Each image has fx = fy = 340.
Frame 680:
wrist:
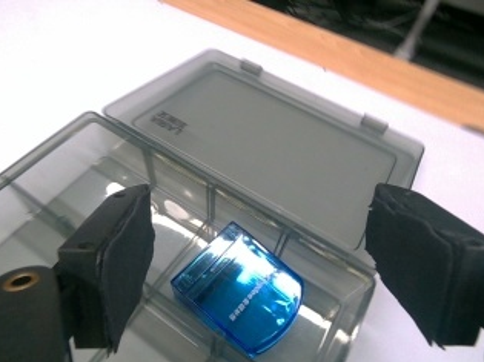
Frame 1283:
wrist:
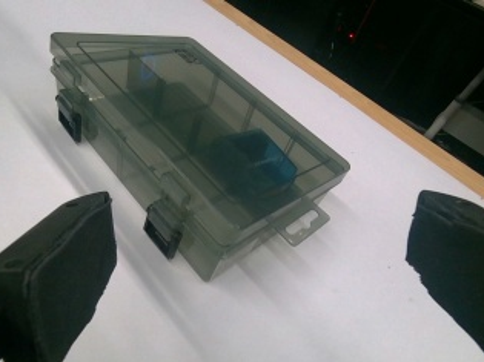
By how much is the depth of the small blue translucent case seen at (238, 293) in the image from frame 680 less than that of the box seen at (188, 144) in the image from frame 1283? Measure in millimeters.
101 millimeters
